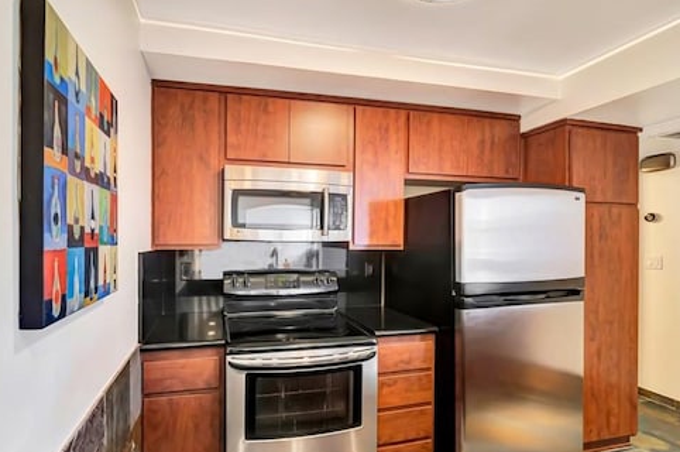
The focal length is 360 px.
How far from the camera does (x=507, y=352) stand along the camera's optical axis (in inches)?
80.1

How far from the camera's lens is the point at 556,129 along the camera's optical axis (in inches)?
101

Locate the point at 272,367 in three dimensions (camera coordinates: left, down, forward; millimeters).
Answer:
(328, 686, 1664)

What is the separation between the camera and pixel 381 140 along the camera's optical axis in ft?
7.82

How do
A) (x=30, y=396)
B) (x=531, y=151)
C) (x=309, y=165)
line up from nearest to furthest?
(x=30, y=396) < (x=309, y=165) < (x=531, y=151)

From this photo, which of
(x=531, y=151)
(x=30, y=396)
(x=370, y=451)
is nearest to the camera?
(x=30, y=396)

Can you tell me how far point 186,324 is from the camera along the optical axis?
1980 millimetres

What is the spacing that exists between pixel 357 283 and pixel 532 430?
51.6 inches

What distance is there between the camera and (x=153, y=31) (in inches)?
64.7

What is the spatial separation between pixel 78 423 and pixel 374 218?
1843mm

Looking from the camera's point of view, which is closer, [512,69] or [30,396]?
[30,396]

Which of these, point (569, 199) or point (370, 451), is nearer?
point (370, 451)

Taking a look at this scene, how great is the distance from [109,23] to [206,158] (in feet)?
2.88

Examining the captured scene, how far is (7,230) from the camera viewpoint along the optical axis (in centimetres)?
59

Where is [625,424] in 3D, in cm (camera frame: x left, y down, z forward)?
(-190, 135, 260)

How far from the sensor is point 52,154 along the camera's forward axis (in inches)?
26.9

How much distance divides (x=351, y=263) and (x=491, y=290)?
0.93m

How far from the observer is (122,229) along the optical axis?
1.25m

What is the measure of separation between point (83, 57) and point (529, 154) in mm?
2693

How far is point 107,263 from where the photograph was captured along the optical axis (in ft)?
3.37

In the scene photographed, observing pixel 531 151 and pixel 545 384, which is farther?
pixel 531 151

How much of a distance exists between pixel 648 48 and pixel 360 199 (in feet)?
5.14

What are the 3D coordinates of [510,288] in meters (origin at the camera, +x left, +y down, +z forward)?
(-0.90, 0.35, 2.05)
